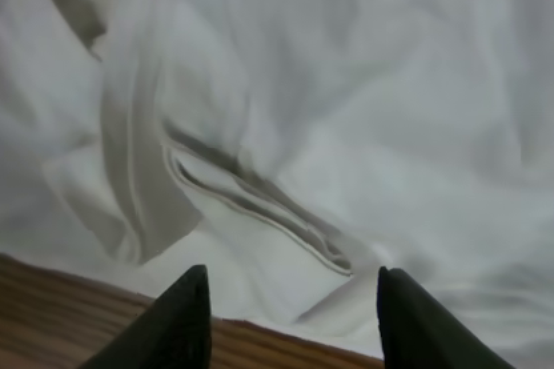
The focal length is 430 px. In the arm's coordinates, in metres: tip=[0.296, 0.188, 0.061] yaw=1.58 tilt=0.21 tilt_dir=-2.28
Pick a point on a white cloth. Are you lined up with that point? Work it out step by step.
White cloth: at (445, 56)
Going straight down, the gripper lands at: (333, 172)
Offset right in the picture ≈ 0.035 m
Offset up in the picture ≈ 0.043 m
Picture right, in the arm's axes = (cos(yaw), sin(yaw)) = (cos(1.58), sin(1.58)) = (-0.009, 1.000)
Picture up, in the arm's axes = (-sin(yaw), cos(yaw)) = (-1.000, -0.009)
Move = offset right · picture right + offset up · picture up = 0.035 · (-0.009, 1.000) + 0.043 · (-1.000, -0.009) = (-0.043, 0.035) m
New position = tip + move = (0.296, 0.188) + (-0.043, 0.035) = (0.253, 0.223) m
Length of the move = √((-0.043)² + 0.035²) = 0.055 m
Lined up (within 0.02 m)? 0.055 ≥ 0.02, so no
